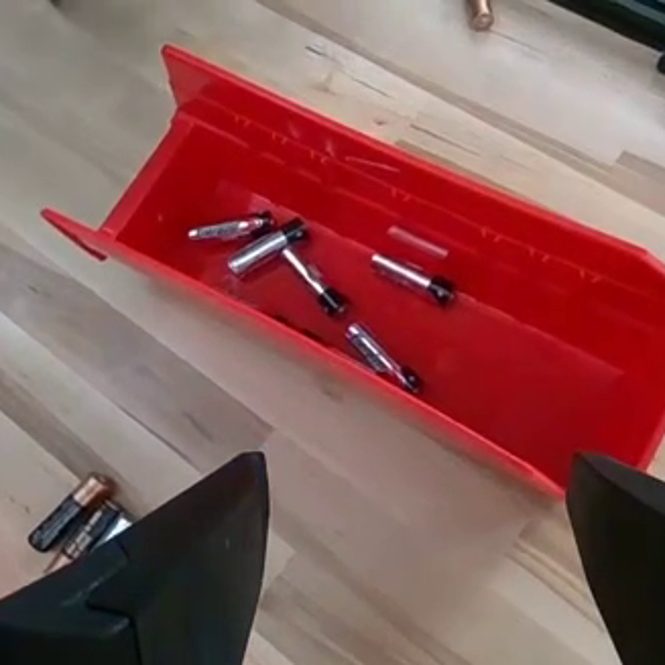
Going sideways, which direction moves the gripper toward the red tray at x=554, y=358: right or left?

right

Is it true that advancing the gripper 4 in would make its fingertips overshoot the red tray at x=554, y=358? (Y/N)

N

